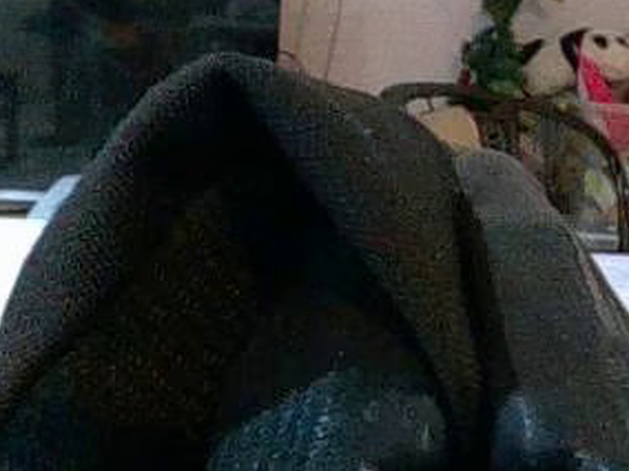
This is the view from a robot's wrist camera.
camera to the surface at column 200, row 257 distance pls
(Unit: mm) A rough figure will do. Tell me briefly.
About 74 mm from the camera.
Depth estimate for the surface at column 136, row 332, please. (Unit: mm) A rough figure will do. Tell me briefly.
That's 71 mm.
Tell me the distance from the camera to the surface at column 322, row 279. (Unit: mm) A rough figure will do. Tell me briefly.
72 mm.
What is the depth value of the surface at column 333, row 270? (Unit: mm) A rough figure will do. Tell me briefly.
Maybe 72 mm.
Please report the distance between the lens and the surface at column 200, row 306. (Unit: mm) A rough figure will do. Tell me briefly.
73 mm.
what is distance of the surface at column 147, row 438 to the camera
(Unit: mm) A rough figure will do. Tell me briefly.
Somewhere near 69 mm.
